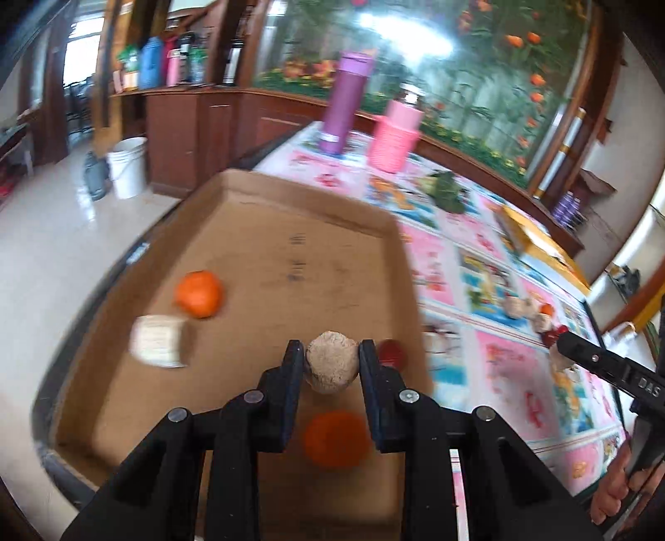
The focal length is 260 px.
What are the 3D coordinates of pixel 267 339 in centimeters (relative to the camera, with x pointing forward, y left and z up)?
(17.2, 4.5, -4.2)

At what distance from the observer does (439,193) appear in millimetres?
420

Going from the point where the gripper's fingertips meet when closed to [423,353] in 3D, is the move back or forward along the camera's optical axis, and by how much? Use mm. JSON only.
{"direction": "forward", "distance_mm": 30}

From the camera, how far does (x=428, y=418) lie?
0.06m

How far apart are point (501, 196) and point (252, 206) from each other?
58.98 inches

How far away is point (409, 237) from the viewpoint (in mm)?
323

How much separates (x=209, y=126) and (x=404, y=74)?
1.09 metres

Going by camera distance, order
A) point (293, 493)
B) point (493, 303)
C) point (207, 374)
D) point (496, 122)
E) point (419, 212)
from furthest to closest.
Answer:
point (496, 122) > point (419, 212) > point (493, 303) > point (207, 374) > point (293, 493)

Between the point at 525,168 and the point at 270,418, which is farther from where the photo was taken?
the point at 525,168

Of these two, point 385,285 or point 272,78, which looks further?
point 272,78

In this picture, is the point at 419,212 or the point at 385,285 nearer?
the point at 385,285

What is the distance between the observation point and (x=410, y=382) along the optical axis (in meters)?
0.16

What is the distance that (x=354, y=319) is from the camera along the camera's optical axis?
0.21 m

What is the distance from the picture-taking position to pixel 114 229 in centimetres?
109.5

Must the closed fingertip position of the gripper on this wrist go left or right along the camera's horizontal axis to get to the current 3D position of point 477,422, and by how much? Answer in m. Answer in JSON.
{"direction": "right", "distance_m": 0.045}

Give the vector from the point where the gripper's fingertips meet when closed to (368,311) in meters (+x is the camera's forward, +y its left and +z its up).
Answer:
(0.086, -0.032, 0.008)

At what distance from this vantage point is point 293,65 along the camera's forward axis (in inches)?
38.96

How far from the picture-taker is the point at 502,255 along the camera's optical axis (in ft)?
1.26

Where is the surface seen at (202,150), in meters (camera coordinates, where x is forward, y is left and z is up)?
(1.199, 0.743, 0.745)

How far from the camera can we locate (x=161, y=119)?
101.3cm

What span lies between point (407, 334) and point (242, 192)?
0.23m

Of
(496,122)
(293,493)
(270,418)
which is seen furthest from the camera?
(496,122)

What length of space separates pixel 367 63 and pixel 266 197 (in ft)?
1.07

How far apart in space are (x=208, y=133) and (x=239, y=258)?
1369 millimetres

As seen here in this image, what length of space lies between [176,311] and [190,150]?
1.43 m

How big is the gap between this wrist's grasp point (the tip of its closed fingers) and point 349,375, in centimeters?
2.4

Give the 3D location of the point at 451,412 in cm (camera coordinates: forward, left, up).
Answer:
(7.0, -4.0, -4.4)
